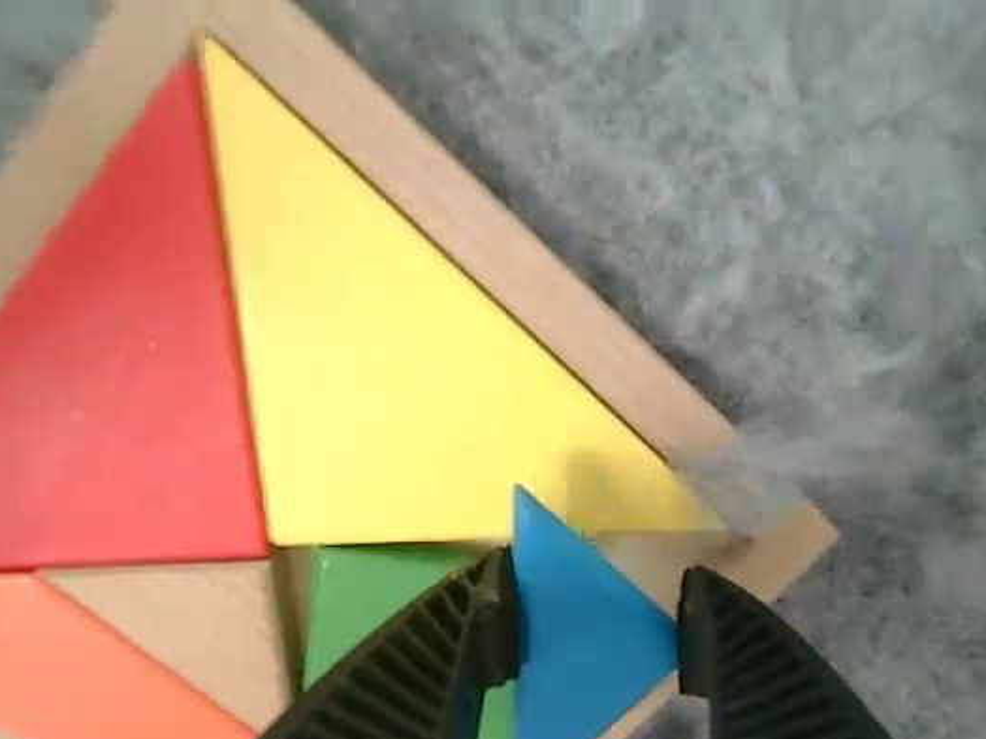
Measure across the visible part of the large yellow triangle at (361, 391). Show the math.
Actual span ≈ 4.4 cm
Edges: (263, 497), (469, 277)
Apparent span = √((469 - 263)² + (497 - 277)²) = 301 px
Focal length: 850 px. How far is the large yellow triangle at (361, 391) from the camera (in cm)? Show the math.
Depth = focal length · actual span / apparent span = 850 · 4.4 / 301 = 12.4 cm
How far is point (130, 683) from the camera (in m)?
0.133
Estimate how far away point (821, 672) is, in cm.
10.1
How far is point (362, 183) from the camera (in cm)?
11.6
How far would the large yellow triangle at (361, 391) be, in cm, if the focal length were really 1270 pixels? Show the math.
Depth = focal length · actual span / apparent span = 1270 · 4.4 / 301 = 18.6 cm
